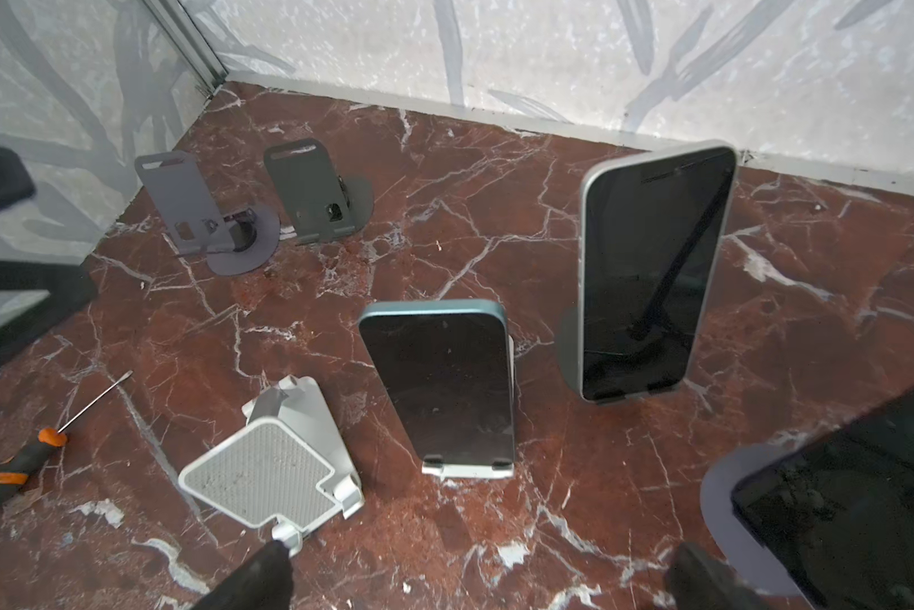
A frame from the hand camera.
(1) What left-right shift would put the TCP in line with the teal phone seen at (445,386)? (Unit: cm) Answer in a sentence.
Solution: Compared with the fingertips, the teal phone seen at (445,386) sits off to the side by 1.9 cm left.
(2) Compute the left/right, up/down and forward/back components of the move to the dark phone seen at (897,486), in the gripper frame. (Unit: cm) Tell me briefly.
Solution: It's 17.8 cm right, 3.6 cm down and 5.8 cm forward.
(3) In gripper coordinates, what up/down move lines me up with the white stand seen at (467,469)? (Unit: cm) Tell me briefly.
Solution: Move 11.7 cm down.
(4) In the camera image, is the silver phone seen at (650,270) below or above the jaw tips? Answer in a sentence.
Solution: In the camera image, the silver phone seen at (650,270) is above the jaw tips.
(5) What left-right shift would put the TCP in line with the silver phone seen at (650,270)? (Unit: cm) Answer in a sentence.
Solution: Compared with the fingertips, the silver phone seen at (650,270) sits off to the side by 9.0 cm right.
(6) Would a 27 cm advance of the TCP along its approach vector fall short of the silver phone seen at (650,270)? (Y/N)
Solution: N
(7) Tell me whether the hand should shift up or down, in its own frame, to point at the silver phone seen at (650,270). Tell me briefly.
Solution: You'd move up.
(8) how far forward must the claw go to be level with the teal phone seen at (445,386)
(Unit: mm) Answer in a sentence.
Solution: Projected onto the approach axis, the distance from the fingertips to the teal phone seen at (445,386) comes to 112 mm.
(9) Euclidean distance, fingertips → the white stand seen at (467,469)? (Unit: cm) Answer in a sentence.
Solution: The straight-line distance between the gripper tips and the white stand seen at (467,469) is 19.1 cm.
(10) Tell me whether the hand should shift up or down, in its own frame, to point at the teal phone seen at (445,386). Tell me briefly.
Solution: You'd move down.
